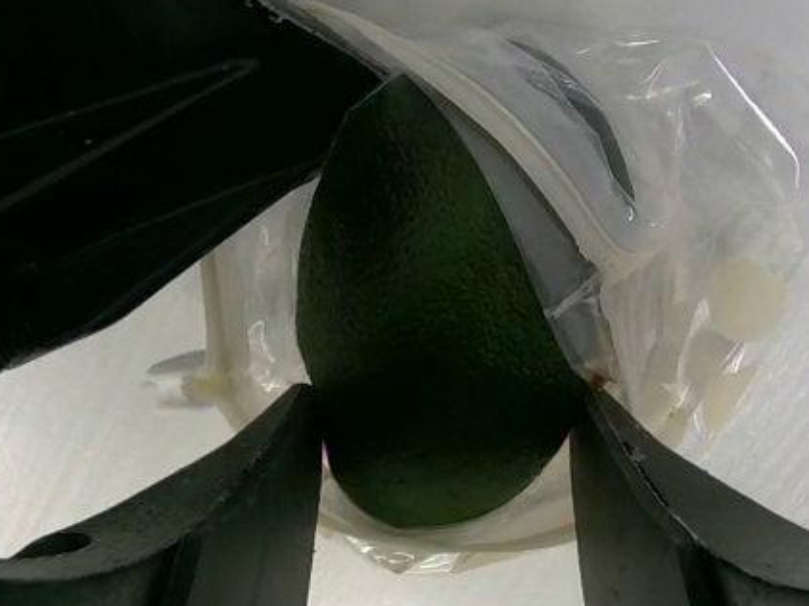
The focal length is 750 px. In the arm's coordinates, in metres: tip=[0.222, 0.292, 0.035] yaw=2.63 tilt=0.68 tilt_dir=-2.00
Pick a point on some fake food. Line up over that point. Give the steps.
Fake food: at (420, 330)
Where the gripper would land: (448, 399)
Error right in the picture ~ -0.002 m
Error up in the picture ~ 0.020 m
Picture right, in the arm's axes = (cos(yaw), sin(yaw)) = (cos(2.63), sin(2.63)) = (-0.872, 0.490)
Picture up, in the arm's axes = (-sin(yaw), cos(yaw)) = (-0.490, -0.872)
Move = error right * picture right + error up * picture up = -0.002 * (-0.872, 0.490) + 0.020 * (-0.490, -0.872) = (-0.008, -0.018) m
New position = tip + move = (0.222, 0.292) + (-0.008, -0.018) = (0.214, 0.274) m
Length of the move = sqrt((-0.008)**2 + (-0.018)**2) = 0.01970 m
Lined up already (within 0.02 m)? 0.01970 < 0.02, so yes
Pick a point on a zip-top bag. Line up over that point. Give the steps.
Zip-top bag: at (698, 244)
Where the gripper would land: (448, 399)
Error right in the picture ~ 0.051 m
Error up in the picture ~ 0.030 m
Picture right, in the arm's axes = (cos(yaw), sin(yaw)) = (cos(2.63), sin(2.63)) = (-0.872, 0.490)
Picture up, in the arm's axes = (-sin(yaw), cos(yaw)) = (-0.490, -0.872)
Move = error right * picture right + error up * picture up = 0.051 * (-0.872, 0.490) + 0.030 * (-0.490, -0.872) = (-0.059, -0.001) m
New position = tip + move = (0.222, 0.292) + (-0.059, -0.001) = (0.163, 0.291) m
Length of the move = sqrt((-0.059)**2 + (-0.001)**2) = 0.059 m
Lined up already (within 0.02 m)? 0.059 >= 0.02, so no
